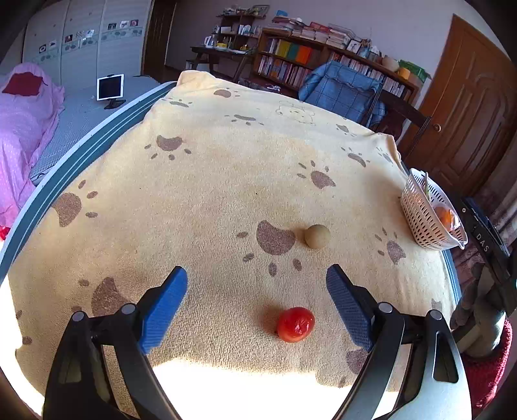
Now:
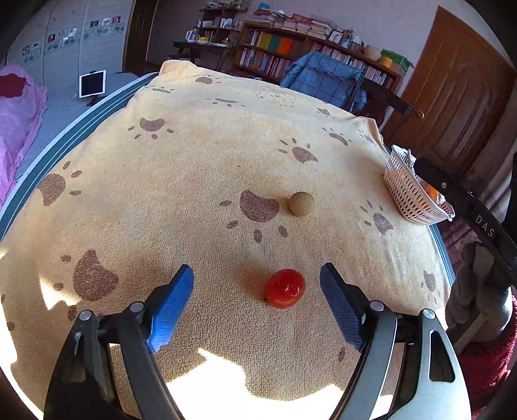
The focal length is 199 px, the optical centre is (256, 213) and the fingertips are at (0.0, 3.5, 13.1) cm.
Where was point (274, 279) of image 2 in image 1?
[286, 317]
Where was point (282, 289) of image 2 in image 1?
[292, 327]
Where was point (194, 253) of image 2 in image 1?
[210, 287]
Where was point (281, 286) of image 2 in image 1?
[292, 324]
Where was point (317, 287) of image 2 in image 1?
[326, 320]
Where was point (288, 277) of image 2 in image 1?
[299, 316]
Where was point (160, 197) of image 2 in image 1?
[177, 226]
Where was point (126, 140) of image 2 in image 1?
[143, 160]
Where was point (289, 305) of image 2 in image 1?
[298, 341]
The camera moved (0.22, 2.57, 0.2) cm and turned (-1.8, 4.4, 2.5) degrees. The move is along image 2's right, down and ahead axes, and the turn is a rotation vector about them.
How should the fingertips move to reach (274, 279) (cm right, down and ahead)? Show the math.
In image 1: (286, 317)
Lens distortion: too large to triangulate
Depth ≈ 13.5 cm
Right of the camera ≈ 1.3 cm
Down from the camera ≈ 4.7 cm
Offset = (right, down, depth) - fingertips = (1.3, 4.7, 13.5) - (0.0, 3.5, 13.1) = (1.3, 1.2, 0.4) cm
Would closing now pinch that exact spot? maybe
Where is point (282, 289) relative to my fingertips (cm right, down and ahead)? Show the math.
In image 1: (292, 327)
Lens distortion: too large to triangulate
Depth ≈ 12.7 cm
Right of the camera ≈ 1.7 cm
Down from the camera ≈ 5.2 cm
Offset = (right, down, depth) - fingertips = (1.7, 5.2, 12.7) - (0.0, 3.5, 13.1) = (1.7, 1.7, -0.4) cm
Would closing now pinch that exact spot? maybe
